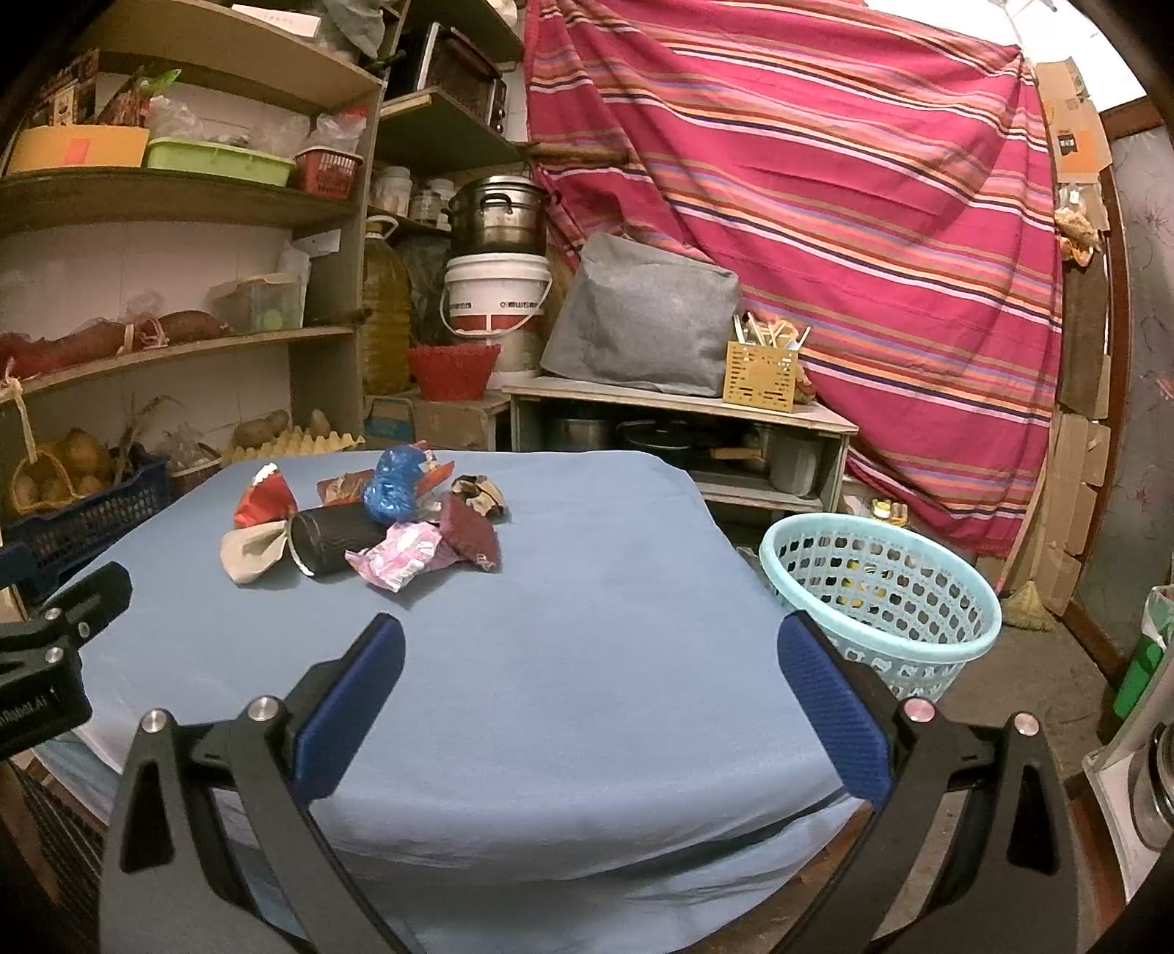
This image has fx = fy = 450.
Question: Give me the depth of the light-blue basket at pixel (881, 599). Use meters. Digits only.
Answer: 0.439

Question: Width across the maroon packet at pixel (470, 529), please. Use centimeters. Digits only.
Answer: 6.7

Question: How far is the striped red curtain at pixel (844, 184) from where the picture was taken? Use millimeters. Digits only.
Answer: 935

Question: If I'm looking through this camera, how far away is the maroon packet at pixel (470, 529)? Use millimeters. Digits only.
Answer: 382

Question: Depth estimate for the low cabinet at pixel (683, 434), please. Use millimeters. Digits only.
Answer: 1049

